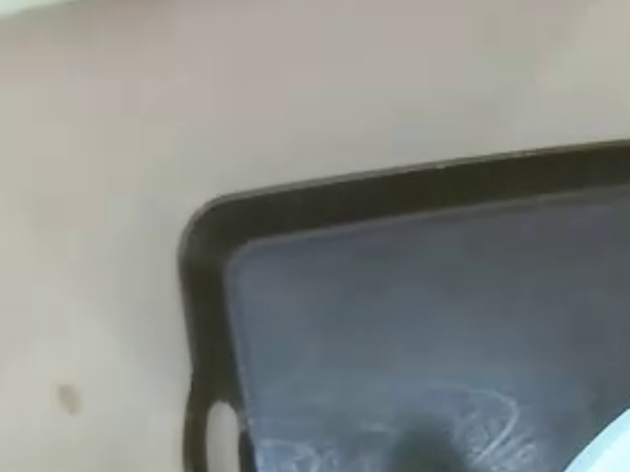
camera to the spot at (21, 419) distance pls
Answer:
397 millimeters.
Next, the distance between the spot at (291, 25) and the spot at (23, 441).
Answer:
274 millimeters.
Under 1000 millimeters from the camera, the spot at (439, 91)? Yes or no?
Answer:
Yes.
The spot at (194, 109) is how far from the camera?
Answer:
452 millimeters.
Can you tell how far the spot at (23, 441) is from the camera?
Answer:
394 millimeters.
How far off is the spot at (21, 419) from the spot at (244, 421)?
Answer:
117 millimeters.
